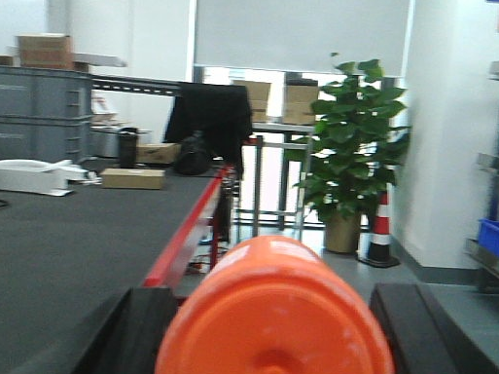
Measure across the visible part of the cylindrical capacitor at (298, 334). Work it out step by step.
Actual size: about 4.1 cm
Edge pixels: (164, 334), (383, 334)
Size in pixels = 383 - 164 = 219 px
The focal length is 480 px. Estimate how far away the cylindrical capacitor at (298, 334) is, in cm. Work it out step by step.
Distance from the camera = focal length * actual size / size in pixels = 480 * 4.1 / 219 = 9.0 cm
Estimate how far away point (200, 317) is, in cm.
9.0
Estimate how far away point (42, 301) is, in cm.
78.4
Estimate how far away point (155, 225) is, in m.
1.24
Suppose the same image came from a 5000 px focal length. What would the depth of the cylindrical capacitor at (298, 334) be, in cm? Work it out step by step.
Distance from the camera = focal length * actual size / size in pixels = 5000 * 4.1 / 219 = 93.6 cm
